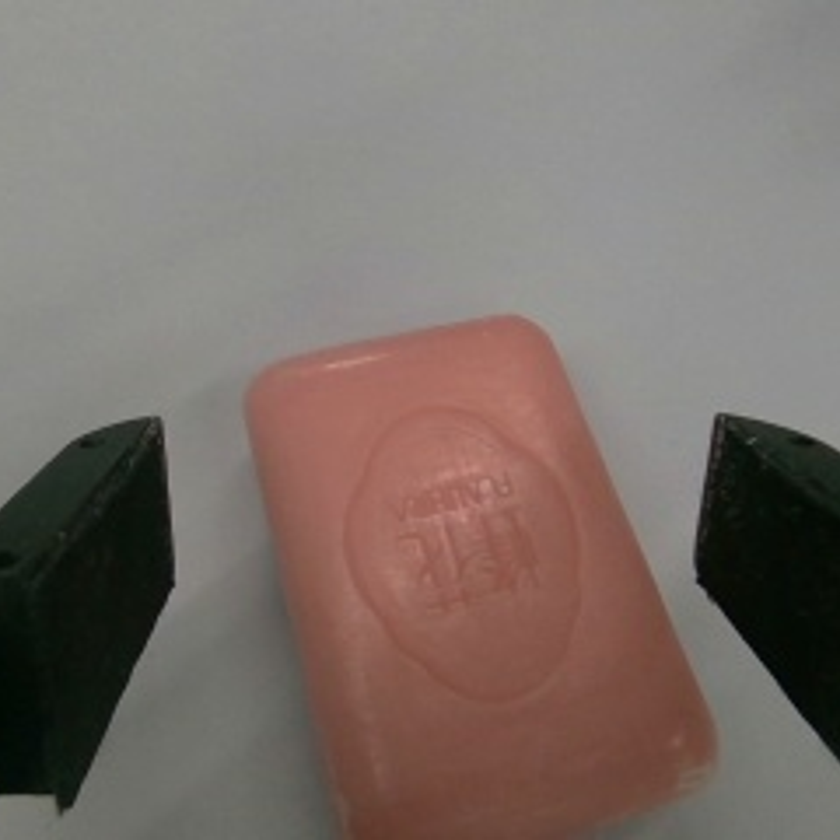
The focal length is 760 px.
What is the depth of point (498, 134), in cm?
18.0
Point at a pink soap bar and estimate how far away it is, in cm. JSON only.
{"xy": [512, 722], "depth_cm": 10.0}
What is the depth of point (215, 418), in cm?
14.8
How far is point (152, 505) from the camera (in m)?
0.091
